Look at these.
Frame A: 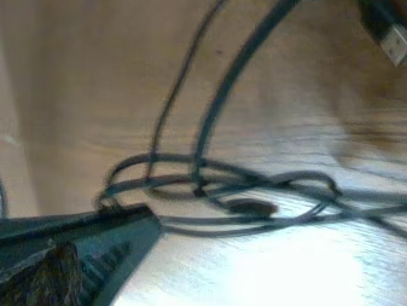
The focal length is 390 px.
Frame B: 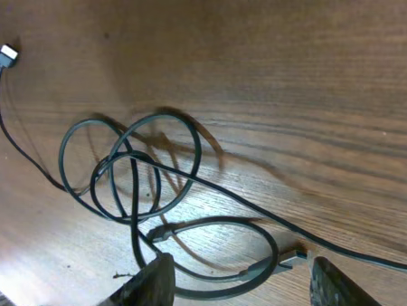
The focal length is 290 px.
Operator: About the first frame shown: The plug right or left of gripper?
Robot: right
